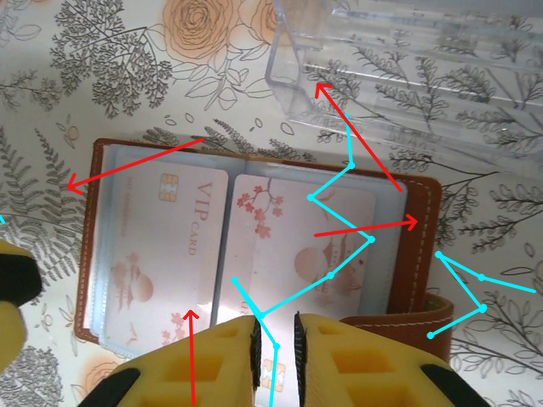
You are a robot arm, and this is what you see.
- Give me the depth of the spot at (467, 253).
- Roughly 11.8 centimeters.
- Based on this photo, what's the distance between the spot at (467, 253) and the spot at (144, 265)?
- Roughly 13.0 centimeters.
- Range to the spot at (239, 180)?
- Roughly 13.0 centimeters.
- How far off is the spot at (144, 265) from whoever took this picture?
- Roughly 14.5 centimeters.
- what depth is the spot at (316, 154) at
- Roughly 13.5 centimeters.
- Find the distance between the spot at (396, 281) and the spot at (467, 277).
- Roughly 2.5 centimeters.
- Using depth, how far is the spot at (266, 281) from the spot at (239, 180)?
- Roughly 4.1 centimeters.
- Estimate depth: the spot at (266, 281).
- Roughly 12.7 centimeters.
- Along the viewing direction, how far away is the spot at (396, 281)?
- Roughly 12.0 centimeters.
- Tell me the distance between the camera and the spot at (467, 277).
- Roughly 11.8 centimeters.
